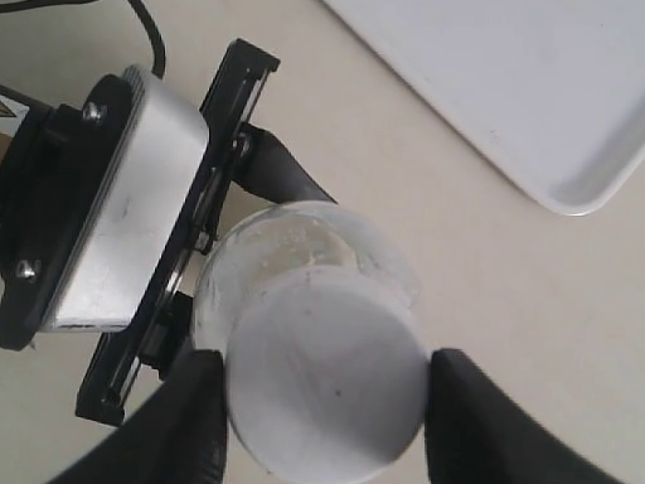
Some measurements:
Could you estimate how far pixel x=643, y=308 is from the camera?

375 mm

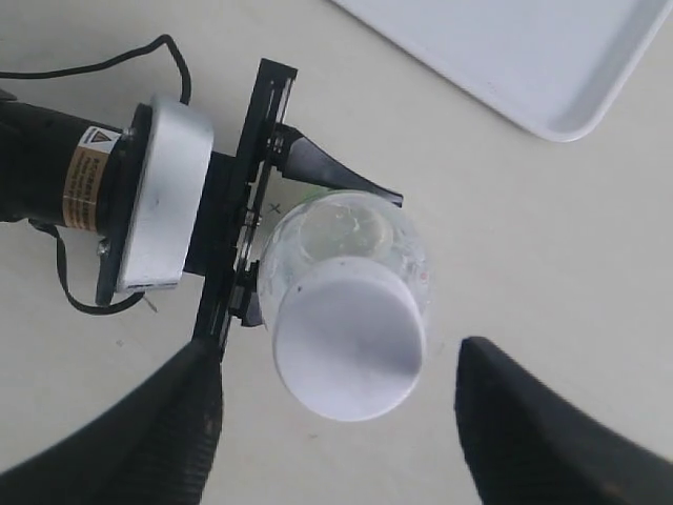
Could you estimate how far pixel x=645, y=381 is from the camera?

365 mm

